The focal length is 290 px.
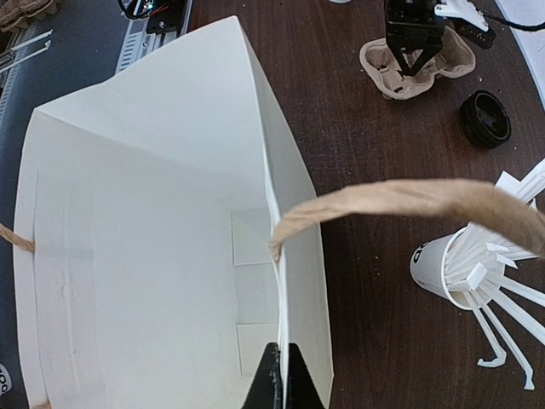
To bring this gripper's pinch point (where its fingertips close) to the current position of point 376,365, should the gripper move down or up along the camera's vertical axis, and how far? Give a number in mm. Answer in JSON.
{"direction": "down", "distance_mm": 166}

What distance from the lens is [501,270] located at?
0.796 feet

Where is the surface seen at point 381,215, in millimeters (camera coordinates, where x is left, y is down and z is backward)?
(-140, 17, -369)

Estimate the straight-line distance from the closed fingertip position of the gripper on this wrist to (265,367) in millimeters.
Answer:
20

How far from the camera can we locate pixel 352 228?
36.6 centimetres

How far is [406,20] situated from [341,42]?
18.8 cm

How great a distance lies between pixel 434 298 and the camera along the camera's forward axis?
1.132 ft

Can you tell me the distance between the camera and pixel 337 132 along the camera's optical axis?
0.389 metres

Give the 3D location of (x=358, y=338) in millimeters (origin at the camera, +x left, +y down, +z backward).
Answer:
(-108, 178, -340)

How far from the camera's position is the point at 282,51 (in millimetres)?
416

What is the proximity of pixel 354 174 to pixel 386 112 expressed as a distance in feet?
0.370

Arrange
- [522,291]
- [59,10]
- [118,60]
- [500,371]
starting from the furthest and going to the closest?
[59,10], [118,60], [500,371], [522,291]

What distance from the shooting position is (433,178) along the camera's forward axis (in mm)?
374

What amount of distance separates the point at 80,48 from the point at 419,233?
27.50 inches

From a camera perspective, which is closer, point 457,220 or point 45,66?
point 457,220

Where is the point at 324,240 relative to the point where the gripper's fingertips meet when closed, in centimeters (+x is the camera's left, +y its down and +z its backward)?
(-5.9, -0.6, -27.2)

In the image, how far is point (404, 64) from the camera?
315mm

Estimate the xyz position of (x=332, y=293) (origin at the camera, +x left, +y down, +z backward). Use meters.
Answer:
(-0.071, 0.116, -0.352)

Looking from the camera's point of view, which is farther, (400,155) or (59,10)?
(59,10)

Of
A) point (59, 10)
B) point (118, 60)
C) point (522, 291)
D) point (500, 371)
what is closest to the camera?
point (522, 291)

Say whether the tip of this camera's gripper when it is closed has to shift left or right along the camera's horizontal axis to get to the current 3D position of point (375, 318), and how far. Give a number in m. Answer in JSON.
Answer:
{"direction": "right", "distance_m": 0.129}

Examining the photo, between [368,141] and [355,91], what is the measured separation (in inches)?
3.25

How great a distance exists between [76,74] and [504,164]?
0.787m

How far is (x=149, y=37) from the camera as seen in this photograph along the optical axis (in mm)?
431

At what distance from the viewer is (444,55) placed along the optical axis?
40.6 cm

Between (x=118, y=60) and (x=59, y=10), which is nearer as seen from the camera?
(x=118, y=60)

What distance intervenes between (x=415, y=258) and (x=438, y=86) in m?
0.285
